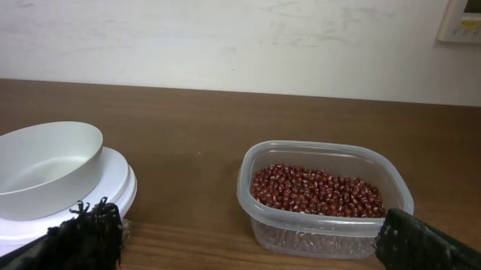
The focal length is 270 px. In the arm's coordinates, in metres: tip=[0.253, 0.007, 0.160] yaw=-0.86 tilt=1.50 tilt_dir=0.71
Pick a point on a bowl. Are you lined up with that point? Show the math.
Bowl: pixel (45, 170)
Spot straight below the gripper: below the picture
Gap right in the picture ≈ -0.238 m
Gap up in the picture ≈ 0.174 m
Picture right, in the arm's axes = (cos(yaw), sin(yaw)) = (cos(-0.86), sin(-0.86)) = (0.652, -0.758)
Picture up, in the arm's axes = (-sin(yaw), cos(yaw)) = (0.758, 0.652)
Move = gap right × picture right + gap up × picture up = -0.238 × (0.652, -0.758) + 0.174 × (0.758, 0.652) = (-0.023, 0.294) m
New position = tip + move = (0.253, 0.007) + (-0.023, 0.294) = (0.230, 0.301) m
Length of the move = √((-0.023)² + 0.294²) = 0.295 m
Lined up (within 0.02 m)? 0.295 ≥ 0.02, so no
